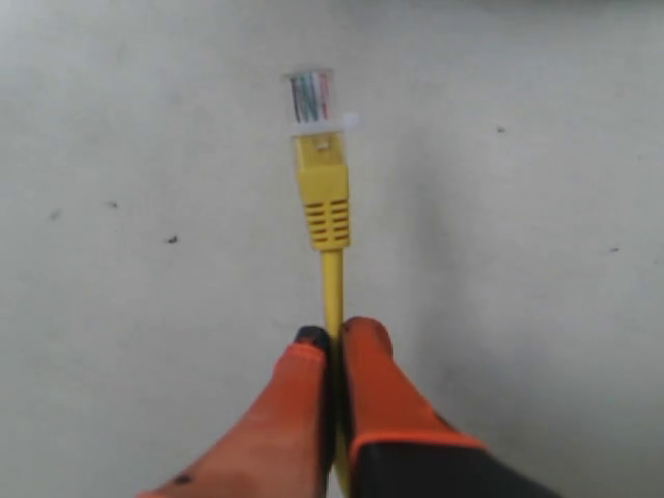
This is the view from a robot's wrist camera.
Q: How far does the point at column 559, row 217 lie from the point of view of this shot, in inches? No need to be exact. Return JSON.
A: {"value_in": 6}
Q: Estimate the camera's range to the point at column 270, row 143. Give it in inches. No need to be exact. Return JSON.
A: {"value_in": 6}
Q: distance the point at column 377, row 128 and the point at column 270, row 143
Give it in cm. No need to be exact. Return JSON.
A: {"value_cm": 3}
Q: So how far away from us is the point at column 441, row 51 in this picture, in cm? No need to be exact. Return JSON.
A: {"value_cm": 15}
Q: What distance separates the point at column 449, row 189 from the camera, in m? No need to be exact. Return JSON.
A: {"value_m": 0.16}
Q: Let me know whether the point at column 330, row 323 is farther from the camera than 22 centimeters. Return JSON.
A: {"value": false}
